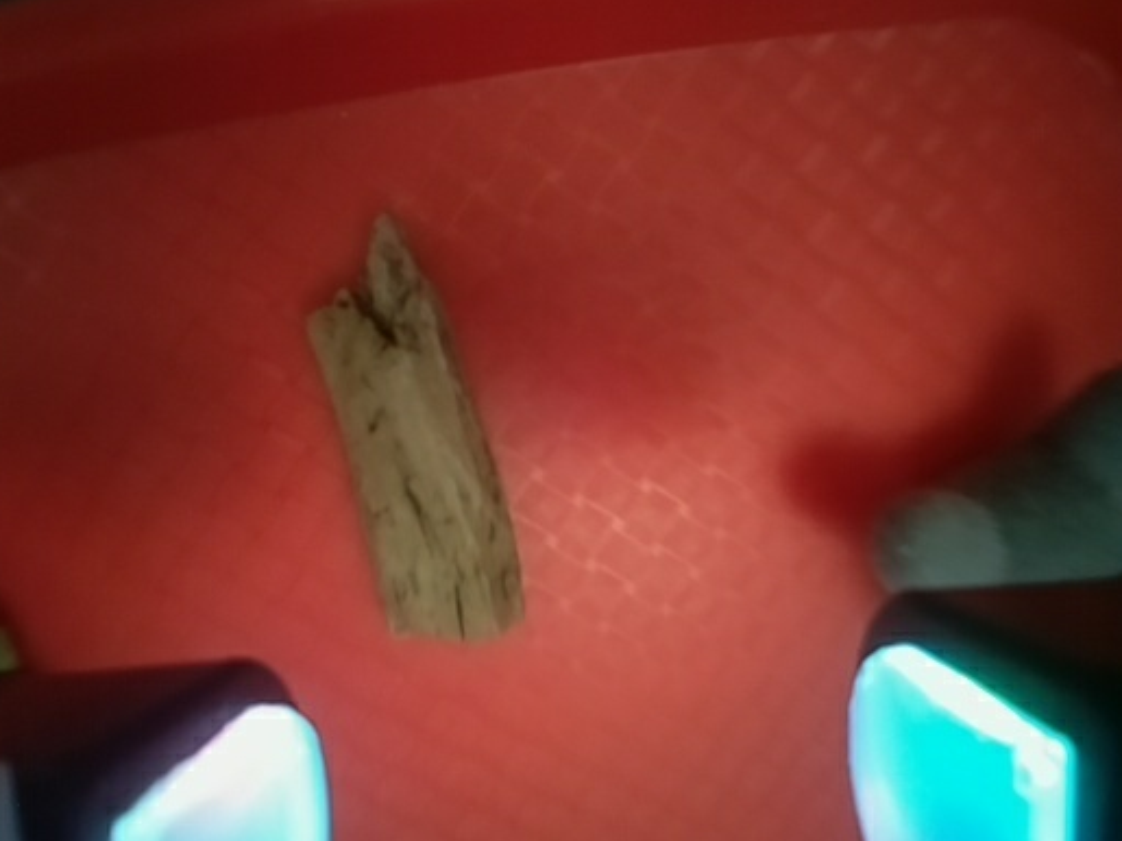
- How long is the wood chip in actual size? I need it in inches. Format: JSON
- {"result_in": 2.3}
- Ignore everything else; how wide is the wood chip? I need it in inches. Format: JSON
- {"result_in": 0.8}
